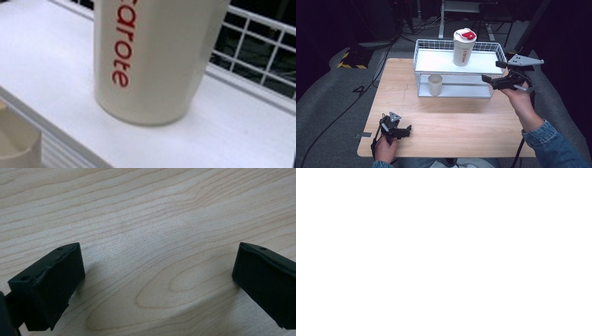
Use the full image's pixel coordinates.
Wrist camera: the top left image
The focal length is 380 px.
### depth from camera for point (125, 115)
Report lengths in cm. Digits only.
24.7

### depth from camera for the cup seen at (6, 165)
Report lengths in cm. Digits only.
31.9

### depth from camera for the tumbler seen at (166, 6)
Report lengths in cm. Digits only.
19.9

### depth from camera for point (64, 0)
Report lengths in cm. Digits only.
39.9

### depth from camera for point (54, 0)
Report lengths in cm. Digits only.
39.5

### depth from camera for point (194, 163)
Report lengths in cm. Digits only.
23.5

